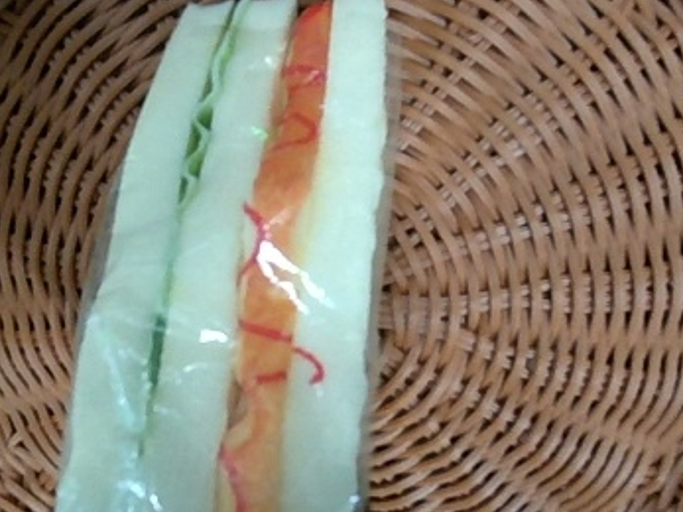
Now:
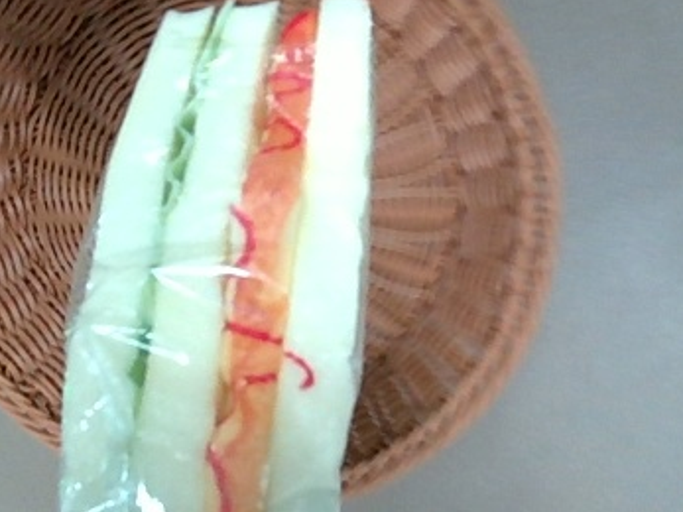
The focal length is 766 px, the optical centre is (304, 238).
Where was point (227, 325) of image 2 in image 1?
moved
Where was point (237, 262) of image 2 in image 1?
moved
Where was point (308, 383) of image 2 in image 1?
moved
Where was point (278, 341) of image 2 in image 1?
moved
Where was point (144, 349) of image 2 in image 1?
moved
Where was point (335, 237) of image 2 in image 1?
moved
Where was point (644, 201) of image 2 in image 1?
out of view
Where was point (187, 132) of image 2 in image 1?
moved
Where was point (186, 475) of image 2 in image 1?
moved
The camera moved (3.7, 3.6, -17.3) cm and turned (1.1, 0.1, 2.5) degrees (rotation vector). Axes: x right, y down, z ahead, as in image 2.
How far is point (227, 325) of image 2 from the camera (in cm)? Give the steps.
In image 1: it moved, so can't triangulate
Depth ≈ 13.7 cm
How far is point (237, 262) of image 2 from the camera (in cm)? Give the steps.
In image 1: it moved, so can't triangulate
Depth ≈ 14.2 cm
